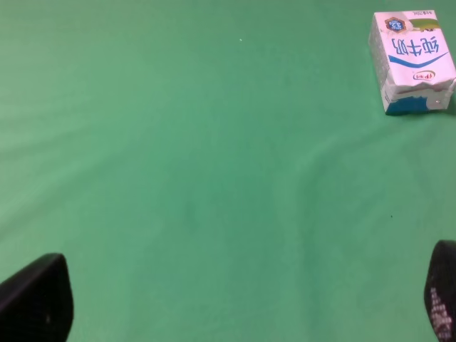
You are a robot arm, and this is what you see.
The TCP reaches the carton located at [415, 70] after a tool-frame translation of 17.0 cm to the right, 0.5 cm up and 30.7 cm forward.
